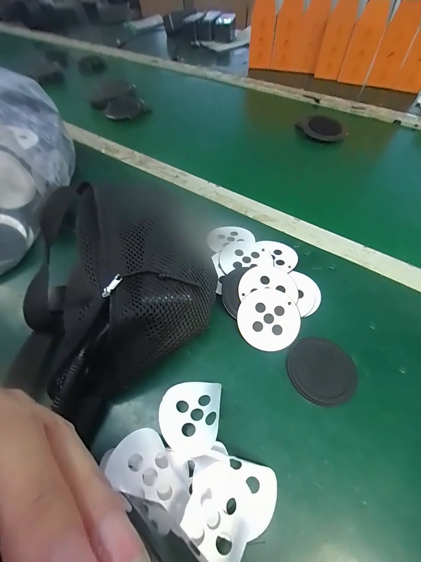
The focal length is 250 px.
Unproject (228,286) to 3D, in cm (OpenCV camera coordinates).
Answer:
(2.0, 0.6, 26.7)

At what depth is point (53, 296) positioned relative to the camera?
10.74 inches

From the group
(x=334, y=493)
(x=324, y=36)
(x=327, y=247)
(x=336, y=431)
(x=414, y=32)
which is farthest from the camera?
(x=324, y=36)

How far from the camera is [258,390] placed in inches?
8.88

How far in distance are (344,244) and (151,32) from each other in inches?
39.11

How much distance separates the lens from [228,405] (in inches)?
8.63

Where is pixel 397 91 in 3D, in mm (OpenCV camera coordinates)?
(442, -447, 587)

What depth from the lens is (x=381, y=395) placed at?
22.0 cm

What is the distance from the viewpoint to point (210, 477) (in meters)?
0.186

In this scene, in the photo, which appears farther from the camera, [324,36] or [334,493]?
[324,36]

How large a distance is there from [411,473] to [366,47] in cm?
78.1

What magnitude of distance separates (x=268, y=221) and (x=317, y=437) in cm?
25.7

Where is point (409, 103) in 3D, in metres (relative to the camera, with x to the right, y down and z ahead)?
(0.476, -0.424, 0.594)

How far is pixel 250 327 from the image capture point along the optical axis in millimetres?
250

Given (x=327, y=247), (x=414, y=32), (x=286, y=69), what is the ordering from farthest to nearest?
(x=286, y=69)
(x=414, y=32)
(x=327, y=247)

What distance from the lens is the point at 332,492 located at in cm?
18.4

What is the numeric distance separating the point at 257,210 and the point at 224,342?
207mm

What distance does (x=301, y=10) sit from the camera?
0.561 metres

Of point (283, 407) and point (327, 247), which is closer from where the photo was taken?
point (283, 407)

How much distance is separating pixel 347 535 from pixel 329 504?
1.7 cm

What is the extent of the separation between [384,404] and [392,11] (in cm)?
76.0

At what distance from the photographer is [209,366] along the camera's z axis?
0.238 meters

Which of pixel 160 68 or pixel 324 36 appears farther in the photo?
pixel 160 68
